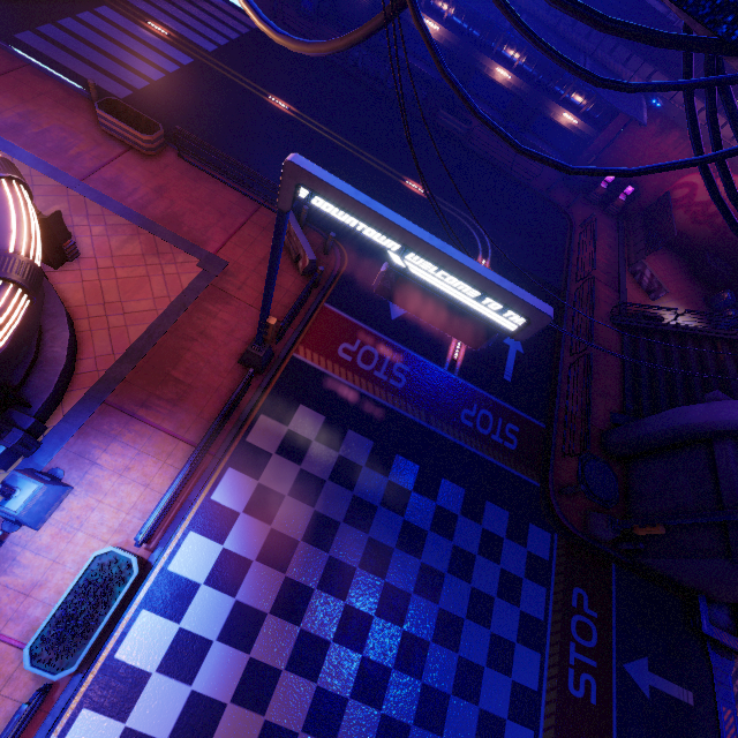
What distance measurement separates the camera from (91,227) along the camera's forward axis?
1210cm

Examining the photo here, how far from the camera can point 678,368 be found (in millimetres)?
18062

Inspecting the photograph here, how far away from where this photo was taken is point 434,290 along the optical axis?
7.01 m

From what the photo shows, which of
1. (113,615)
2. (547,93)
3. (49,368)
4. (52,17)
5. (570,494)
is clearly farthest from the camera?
(547,93)

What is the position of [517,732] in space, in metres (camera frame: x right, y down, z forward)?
(4.08, 10.01, 10.16)

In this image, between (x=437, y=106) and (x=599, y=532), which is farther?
(x=437, y=106)

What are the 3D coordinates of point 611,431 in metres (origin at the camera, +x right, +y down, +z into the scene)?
(10.25, 2.65, 15.58)

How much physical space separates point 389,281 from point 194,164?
12302 millimetres

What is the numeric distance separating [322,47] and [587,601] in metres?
17.0

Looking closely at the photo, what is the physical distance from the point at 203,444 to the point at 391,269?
6369 millimetres

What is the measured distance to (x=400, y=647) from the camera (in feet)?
33.1

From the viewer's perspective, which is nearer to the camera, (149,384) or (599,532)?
(149,384)

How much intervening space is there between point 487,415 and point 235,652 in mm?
10920

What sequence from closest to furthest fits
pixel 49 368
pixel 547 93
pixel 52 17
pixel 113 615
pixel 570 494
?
pixel 113 615 < pixel 49 368 < pixel 570 494 < pixel 52 17 < pixel 547 93

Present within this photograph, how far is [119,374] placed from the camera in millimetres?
10445

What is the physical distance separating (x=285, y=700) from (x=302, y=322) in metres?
10.6

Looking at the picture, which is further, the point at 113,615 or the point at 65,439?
the point at 65,439

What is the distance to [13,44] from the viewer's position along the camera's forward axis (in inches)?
572

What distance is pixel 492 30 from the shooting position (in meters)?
21.5

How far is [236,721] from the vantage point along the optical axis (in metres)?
8.34

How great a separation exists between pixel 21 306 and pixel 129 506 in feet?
17.6

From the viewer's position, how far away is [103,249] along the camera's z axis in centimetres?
1191

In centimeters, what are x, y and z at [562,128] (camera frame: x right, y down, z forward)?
(1277, -1589, 2439)
